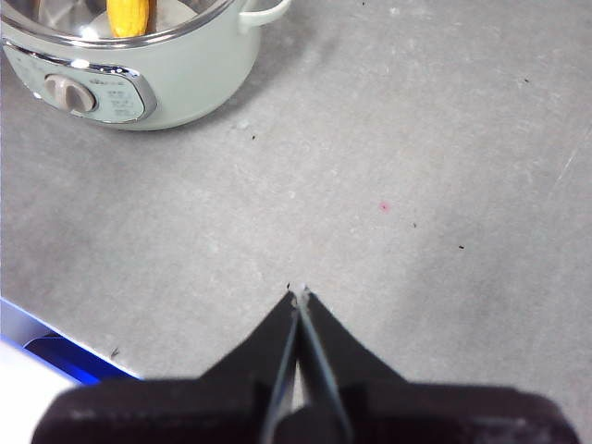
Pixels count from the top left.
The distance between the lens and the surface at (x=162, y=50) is 32.4 cm.
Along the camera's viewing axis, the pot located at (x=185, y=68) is 35.4 cm out.
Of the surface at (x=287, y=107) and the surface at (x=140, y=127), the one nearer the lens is the surface at (x=140, y=127).
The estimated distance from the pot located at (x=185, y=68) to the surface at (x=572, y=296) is 44.0 cm.
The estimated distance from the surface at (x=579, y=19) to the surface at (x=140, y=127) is 59.3 cm.
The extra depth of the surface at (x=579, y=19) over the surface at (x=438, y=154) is 9.8 cm.
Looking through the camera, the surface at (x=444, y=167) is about 46.8 cm away.
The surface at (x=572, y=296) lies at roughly 43.6 cm from the camera.
